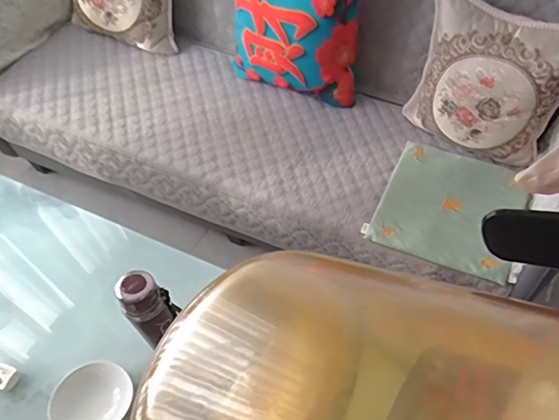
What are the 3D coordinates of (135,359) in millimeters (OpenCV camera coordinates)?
(-326, 343, 1130)

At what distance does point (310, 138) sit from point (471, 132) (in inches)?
20.06

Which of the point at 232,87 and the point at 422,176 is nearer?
the point at 422,176

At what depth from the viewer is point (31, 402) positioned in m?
1.06

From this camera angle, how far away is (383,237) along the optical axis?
1299 millimetres

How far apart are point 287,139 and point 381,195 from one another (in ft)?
1.25

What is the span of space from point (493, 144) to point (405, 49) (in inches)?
17.15

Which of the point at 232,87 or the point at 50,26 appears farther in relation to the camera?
the point at 50,26

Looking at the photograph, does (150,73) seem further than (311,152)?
Yes

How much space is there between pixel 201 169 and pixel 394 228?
61.6 cm

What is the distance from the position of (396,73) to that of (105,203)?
1.22 meters

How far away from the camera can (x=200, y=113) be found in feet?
5.54

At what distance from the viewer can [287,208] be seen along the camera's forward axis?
1.43 m

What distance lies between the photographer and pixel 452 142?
1487 mm

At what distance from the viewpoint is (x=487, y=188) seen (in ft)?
4.54

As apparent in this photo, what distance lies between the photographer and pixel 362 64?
1.62m

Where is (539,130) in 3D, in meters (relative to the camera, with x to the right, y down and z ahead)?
(0.756, -0.233, 1.330)

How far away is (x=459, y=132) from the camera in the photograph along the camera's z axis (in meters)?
1.45

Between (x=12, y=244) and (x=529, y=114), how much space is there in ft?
7.71

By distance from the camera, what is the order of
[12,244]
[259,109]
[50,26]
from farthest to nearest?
[12,244]
[50,26]
[259,109]

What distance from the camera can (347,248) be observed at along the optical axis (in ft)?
4.64

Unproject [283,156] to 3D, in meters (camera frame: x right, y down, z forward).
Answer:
(0.017, -0.166, 1.532)

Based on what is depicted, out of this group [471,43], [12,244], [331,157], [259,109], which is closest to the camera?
[471,43]
